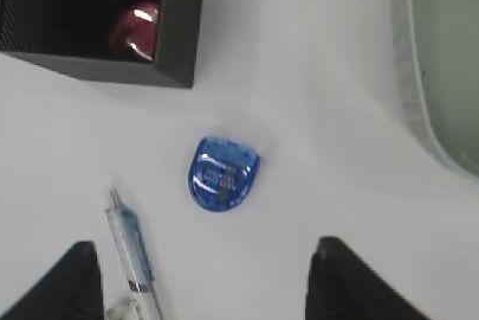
Is there more horizontal room between the basket located at column 407, row 50 and the right edge of the photo than between it and the left edge? no
Does a leftward nudge carry the basket located at column 407, row 50 toward the centre or away from the centre of the image? toward the centre
